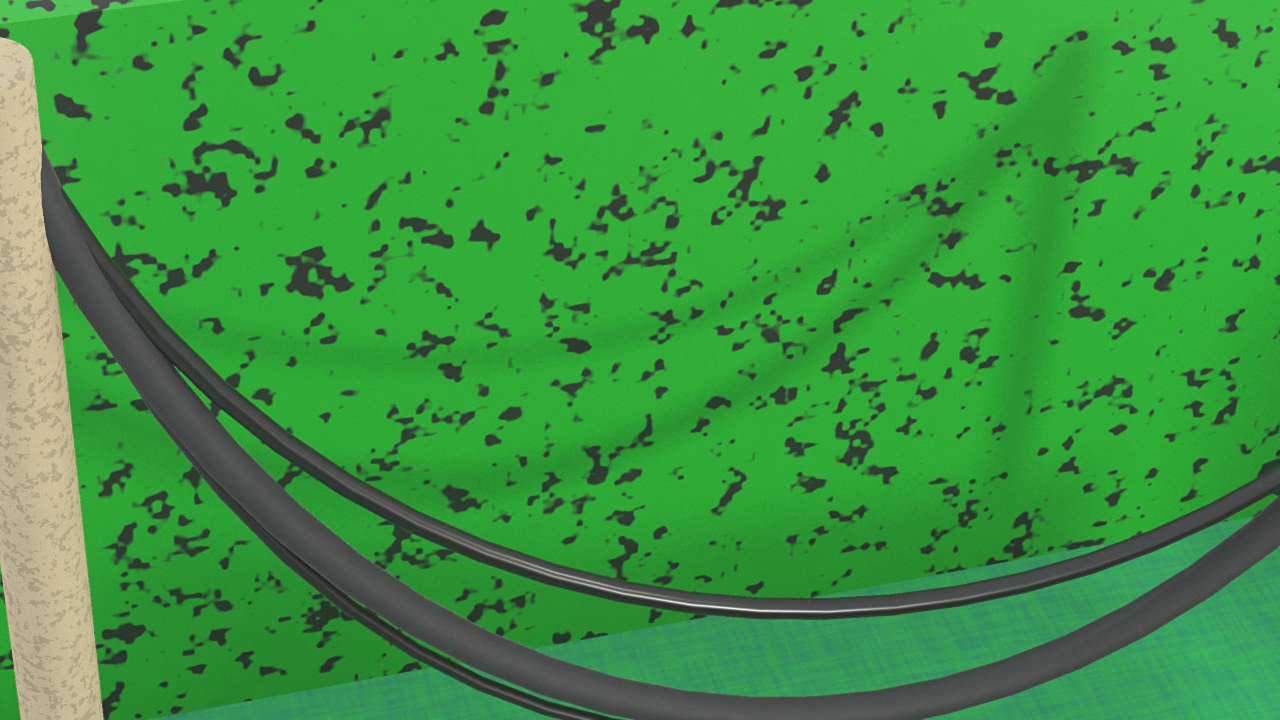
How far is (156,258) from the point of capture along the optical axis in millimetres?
1038

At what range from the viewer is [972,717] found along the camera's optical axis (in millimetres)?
1199

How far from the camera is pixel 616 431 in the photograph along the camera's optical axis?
115.1cm

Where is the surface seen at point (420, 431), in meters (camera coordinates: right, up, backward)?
(-0.078, -0.025, -1.124)

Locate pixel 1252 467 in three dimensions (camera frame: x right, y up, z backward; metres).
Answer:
(0.246, -0.043, -1.267)

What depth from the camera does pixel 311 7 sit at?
990mm

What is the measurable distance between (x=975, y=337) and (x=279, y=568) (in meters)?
0.271

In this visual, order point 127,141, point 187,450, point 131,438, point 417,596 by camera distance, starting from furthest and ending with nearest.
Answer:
1. point 131,438
2. point 127,141
3. point 417,596
4. point 187,450

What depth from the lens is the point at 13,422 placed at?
0.832m

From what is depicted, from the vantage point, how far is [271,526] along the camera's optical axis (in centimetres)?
88.5

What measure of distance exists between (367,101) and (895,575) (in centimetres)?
34.1

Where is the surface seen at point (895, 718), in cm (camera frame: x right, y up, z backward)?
(8.1, -11.3, -99.7)

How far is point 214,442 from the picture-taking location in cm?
86.0

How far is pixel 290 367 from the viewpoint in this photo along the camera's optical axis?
1.086m

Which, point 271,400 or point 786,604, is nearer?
point 786,604

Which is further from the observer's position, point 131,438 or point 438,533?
point 131,438

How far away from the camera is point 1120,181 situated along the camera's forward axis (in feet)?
3.742

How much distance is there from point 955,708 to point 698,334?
0.638 feet

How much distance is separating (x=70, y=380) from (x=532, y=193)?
0.168m

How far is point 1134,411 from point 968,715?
0.445 feet

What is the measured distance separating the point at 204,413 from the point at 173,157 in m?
0.179

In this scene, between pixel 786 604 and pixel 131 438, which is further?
pixel 131 438

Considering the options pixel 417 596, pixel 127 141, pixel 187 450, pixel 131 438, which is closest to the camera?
pixel 187 450
